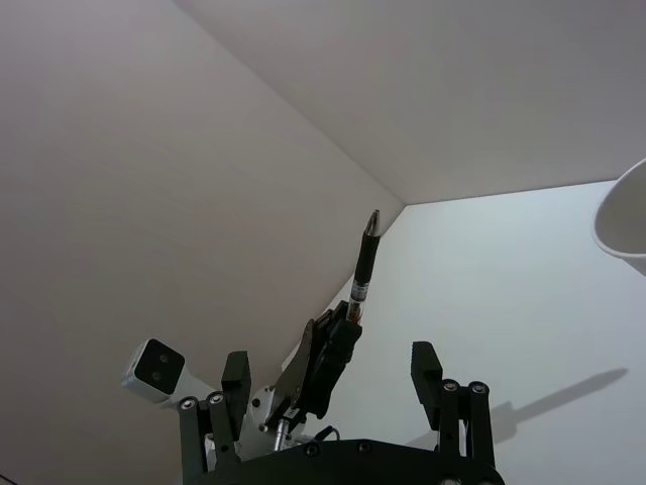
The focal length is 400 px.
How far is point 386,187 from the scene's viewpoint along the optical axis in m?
0.896

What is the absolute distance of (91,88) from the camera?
73.0 cm

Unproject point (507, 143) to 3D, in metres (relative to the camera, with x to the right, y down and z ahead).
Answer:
(0.233, -0.125, 0.499)

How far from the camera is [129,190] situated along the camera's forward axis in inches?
29.97

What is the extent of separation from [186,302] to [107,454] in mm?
342

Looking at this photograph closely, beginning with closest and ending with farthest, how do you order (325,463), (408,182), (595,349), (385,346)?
1. (325,463)
2. (595,349)
3. (385,346)
4. (408,182)

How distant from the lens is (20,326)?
0.726 meters

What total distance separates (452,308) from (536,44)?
1.083 feet

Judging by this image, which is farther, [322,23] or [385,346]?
[385,346]

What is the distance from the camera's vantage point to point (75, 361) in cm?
75.7

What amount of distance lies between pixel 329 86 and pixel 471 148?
25.7 centimetres

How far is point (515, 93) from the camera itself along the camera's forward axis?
0.421 metres

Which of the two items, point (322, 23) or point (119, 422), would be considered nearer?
point (322, 23)

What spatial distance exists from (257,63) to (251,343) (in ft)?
1.875

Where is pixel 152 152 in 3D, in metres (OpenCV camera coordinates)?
(-0.330, -0.177, 0.769)

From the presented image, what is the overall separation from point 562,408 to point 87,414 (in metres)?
0.822

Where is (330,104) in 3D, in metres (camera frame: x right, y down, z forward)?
(0.014, -0.250, 0.716)

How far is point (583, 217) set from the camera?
0.429 metres

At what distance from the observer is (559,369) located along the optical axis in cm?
34.5

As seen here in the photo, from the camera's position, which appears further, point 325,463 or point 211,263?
point 211,263

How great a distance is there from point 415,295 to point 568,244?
0.877ft

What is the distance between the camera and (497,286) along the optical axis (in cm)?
49.3

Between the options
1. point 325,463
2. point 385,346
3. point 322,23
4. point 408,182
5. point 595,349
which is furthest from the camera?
point 408,182
